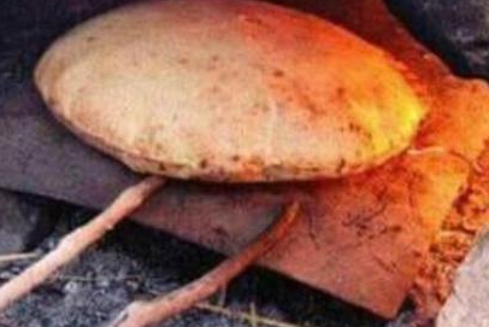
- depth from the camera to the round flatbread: 1.34m
